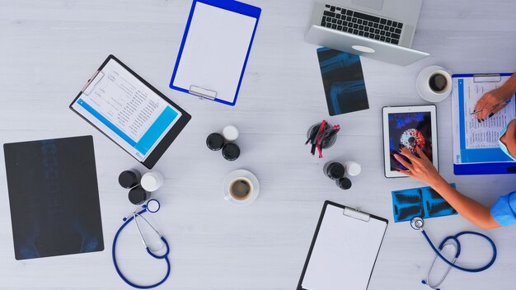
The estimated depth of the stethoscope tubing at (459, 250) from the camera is 1.62 m.
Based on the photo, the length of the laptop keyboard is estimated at 0.25 m.
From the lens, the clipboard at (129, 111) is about 1.60 m away.
